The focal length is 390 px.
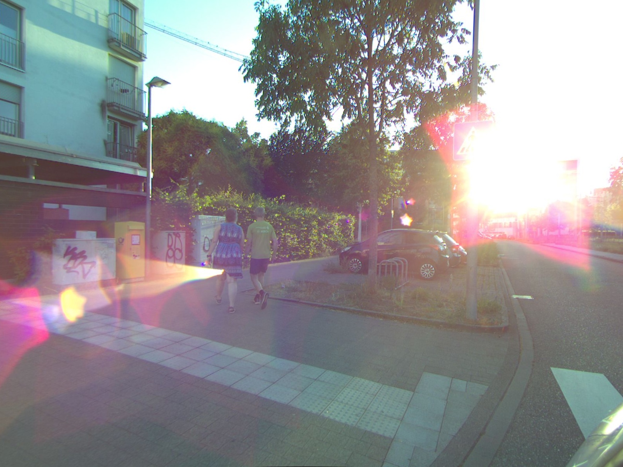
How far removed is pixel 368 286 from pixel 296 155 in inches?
520

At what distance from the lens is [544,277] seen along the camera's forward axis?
42.3 feet

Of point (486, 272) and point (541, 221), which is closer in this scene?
point (486, 272)

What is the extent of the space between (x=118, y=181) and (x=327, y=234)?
1067 cm

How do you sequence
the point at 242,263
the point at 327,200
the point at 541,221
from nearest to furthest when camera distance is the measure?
the point at 242,263 → the point at 327,200 → the point at 541,221

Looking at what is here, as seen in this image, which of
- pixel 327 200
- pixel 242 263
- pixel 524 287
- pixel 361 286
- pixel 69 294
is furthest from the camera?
pixel 327 200

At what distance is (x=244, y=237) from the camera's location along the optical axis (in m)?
6.39

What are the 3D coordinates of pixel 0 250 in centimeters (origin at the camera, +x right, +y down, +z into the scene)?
(-531, 27, 651)

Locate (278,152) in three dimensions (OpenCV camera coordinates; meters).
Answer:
(-1.84, -4.39, 21.75)

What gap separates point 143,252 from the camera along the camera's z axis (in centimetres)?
870

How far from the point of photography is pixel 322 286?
8996mm

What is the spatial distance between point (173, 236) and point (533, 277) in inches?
446

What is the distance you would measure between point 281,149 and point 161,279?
1331cm

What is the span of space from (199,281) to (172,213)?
200cm

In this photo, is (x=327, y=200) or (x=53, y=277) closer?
(x=53, y=277)

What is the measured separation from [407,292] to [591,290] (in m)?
5.44

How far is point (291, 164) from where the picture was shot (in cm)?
1977

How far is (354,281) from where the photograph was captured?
372 inches

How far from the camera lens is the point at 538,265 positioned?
17216mm

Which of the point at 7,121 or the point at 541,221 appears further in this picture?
the point at 541,221

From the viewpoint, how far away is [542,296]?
30.5 feet

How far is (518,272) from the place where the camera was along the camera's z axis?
14777 millimetres

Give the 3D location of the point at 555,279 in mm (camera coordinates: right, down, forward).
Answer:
(7718, 1384, 12388)
